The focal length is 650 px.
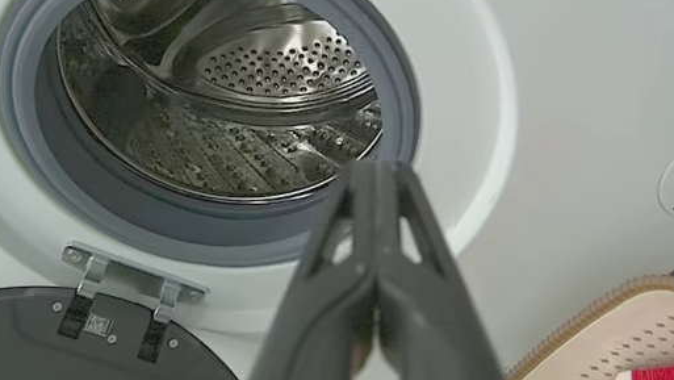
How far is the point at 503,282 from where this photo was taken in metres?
0.65

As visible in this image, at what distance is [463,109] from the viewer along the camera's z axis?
52.4cm

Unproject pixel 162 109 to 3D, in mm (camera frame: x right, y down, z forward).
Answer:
(-221, -101, 829)

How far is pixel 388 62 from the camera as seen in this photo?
494 millimetres

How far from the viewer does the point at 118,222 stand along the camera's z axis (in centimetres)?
63.3

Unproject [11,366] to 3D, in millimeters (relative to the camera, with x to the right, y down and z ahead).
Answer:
(-278, 150, 579)

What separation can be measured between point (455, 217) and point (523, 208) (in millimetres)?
63

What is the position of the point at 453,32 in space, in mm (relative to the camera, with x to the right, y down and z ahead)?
(86, -117, 476)

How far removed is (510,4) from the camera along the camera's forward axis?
1.445 feet

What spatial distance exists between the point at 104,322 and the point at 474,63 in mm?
415

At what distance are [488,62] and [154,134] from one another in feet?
1.38

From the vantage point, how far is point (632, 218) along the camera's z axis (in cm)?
58.2

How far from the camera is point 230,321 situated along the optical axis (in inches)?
28.18

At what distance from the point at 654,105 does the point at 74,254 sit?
0.54 meters

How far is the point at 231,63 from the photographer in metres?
0.91

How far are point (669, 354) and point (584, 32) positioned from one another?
0.993ft

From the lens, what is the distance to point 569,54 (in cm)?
46.7
